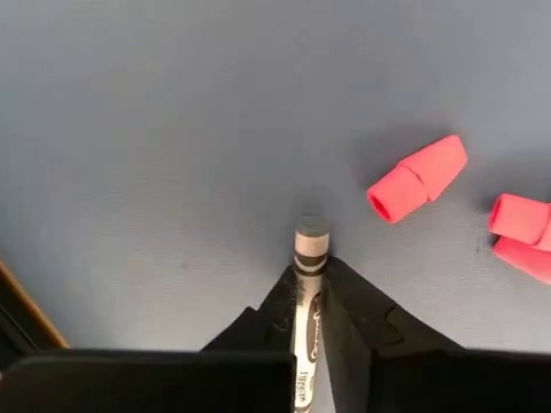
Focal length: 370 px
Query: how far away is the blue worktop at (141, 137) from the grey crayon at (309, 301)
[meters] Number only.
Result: 0.057
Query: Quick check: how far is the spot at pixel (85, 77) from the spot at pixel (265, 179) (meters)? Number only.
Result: 0.048
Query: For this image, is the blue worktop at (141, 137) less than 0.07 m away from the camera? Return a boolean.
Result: false
